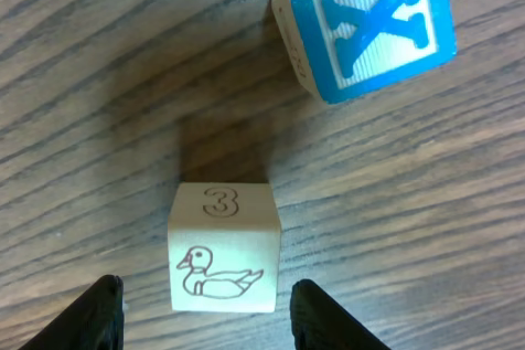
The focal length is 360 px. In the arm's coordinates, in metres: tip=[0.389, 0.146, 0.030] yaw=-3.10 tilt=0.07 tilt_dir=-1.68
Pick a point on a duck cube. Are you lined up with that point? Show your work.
Duck cube: at (224, 218)
Going straight down, the gripper lands at: (216, 284)
Error right in the picture ≈ 0.003 m
Error up in the picture ≈ 0.018 m
Picture right, in the arm's axes = (cos(yaw), sin(yaw)) = (cos(-3.10), sin(-3.10)) = (-0.999, -0.042)
Picture up, in the arm's axes = (-sin(yaw), cos(yaw)) = (0.042, -0.999)
Move = error right · picture right + error up · picture up = 0.003 · (-0.999, -0.042) + 0.018 · (0.042, -0.999) = (-0.002, -0.018) m
Goal = tip + move = (0.389, 0.146) + (-0.002, -0.018) = (0.387, 0.128) m
Length of the move = √((-0.002)² + (-0.018)²) = 0.018 m
Lined up (within 0.02 m)? 0.018 < 0.02, so yes
